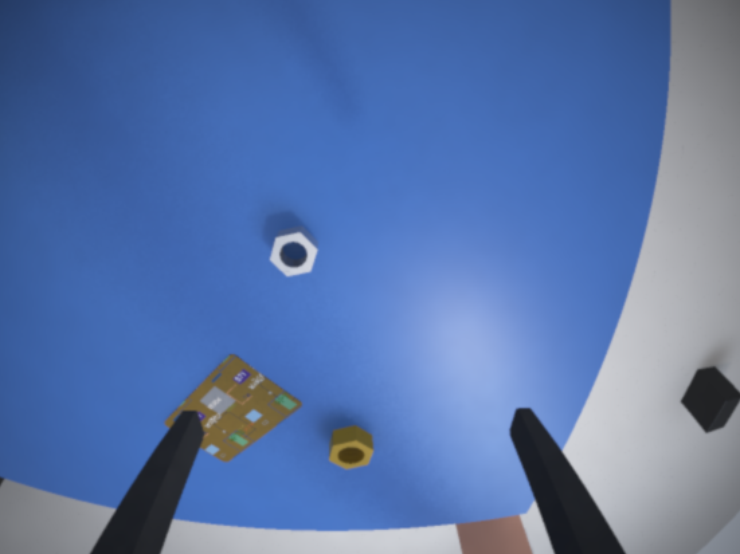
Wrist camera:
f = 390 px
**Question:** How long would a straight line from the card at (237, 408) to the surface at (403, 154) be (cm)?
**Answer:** About 17.3 cm

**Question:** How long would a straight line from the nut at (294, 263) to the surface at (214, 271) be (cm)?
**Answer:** About 4.2 cm

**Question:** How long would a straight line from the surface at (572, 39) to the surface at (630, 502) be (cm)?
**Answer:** About 253.2 cm

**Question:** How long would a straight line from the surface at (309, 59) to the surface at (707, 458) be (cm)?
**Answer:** About 286.6 cm

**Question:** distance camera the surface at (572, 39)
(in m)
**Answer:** About 0.147 m

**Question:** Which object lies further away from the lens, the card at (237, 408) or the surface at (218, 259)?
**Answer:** The card at (237, 408)

